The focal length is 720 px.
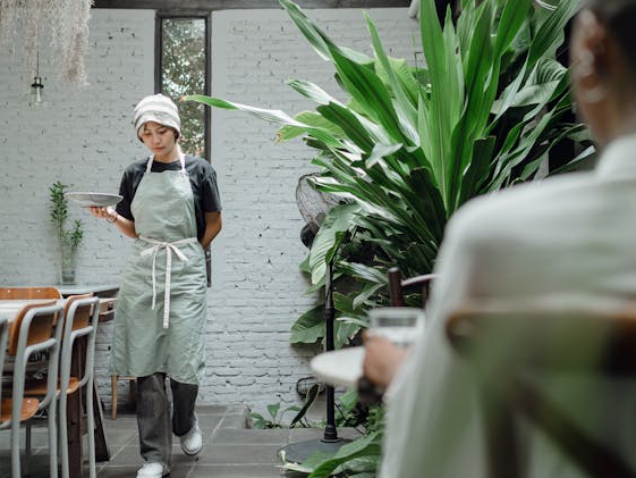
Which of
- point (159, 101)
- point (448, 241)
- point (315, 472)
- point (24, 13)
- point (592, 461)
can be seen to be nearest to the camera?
point (592, 461)

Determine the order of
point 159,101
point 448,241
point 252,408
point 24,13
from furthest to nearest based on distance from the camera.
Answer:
1. point 252,408
2. point 24,13
3. point 159,101
4. point 448,241

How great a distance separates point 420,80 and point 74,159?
11.7 feet

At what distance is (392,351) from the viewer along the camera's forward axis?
30.9 inches

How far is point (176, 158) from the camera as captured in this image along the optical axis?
3.56 m

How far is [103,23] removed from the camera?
18.4ft

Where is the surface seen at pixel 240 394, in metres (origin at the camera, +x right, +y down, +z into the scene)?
(-0.58, 1.17, 5.53)

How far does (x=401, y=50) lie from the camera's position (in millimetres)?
5541

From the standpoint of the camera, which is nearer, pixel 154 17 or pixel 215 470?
pixel 215 470

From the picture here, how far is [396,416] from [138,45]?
212 inches

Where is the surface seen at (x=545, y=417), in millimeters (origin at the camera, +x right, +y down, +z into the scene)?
(138, 108, 432)

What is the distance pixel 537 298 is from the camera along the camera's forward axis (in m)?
0.46

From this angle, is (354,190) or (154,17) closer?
(354,190)

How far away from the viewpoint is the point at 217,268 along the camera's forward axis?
5.51 meters

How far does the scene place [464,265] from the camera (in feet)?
1.72

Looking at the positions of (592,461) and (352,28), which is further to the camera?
(352,28)

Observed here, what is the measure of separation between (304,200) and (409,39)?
5.29ft

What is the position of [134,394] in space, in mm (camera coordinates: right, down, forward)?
(-1291, 1095, 5212)

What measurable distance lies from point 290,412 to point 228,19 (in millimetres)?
3010

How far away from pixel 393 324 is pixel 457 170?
1245 millimetres

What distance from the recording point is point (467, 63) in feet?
6.67

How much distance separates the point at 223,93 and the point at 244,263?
1.31 m

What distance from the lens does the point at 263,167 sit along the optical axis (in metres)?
5.52
